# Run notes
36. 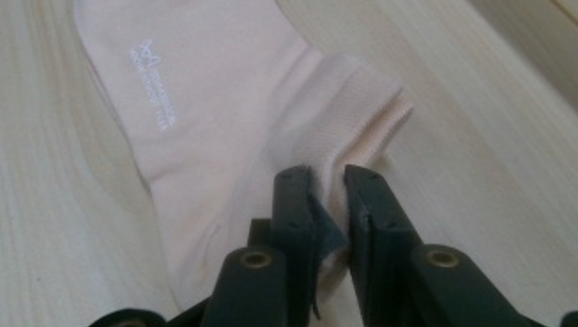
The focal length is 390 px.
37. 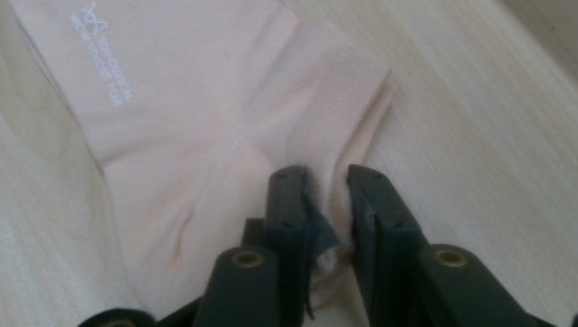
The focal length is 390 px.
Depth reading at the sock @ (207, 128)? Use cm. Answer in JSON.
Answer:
{"value_cm": 11.6}
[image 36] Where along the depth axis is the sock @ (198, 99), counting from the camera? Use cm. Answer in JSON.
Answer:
{"value_cm": 16.1}
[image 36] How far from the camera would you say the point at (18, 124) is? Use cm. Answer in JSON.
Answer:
{"value_cm": 16.3}
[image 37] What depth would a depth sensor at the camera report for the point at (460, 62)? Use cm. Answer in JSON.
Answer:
{"value_cm": 13.3}
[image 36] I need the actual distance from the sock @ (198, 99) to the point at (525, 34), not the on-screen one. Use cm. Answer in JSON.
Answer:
{"value_cm": 14.1}
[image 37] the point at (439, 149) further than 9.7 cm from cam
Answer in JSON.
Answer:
{"value": true}
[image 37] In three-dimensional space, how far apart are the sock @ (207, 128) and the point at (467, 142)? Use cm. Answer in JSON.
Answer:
{"value_cm": 8.2}
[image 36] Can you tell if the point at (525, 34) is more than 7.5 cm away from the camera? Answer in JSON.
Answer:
{"value": true}
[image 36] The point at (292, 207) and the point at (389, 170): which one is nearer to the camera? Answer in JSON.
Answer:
{"value": "point at (292, 207)"}
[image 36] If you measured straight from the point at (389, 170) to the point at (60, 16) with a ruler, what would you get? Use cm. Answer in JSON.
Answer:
{"value_cm": 16.9}
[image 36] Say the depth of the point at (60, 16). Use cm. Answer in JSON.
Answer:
{"value_cm": 18.4}
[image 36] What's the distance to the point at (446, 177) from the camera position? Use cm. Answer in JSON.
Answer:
{"value_cm": 14.1}
